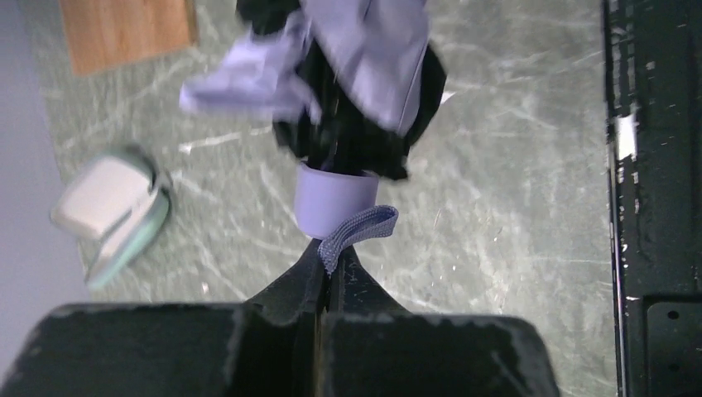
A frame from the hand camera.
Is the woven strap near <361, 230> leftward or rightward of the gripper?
right

